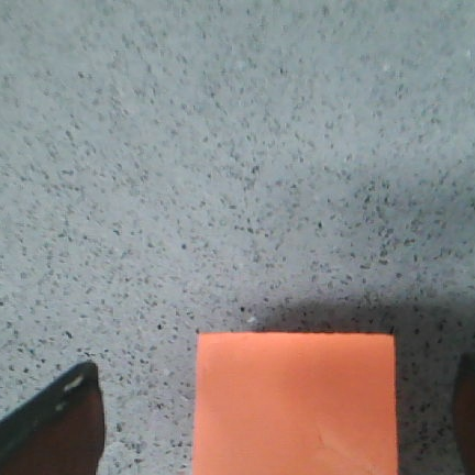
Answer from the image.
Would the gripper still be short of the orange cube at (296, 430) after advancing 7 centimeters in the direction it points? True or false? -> false
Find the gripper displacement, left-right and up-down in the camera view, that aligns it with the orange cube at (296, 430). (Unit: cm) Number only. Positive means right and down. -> (0.2, 3.2)
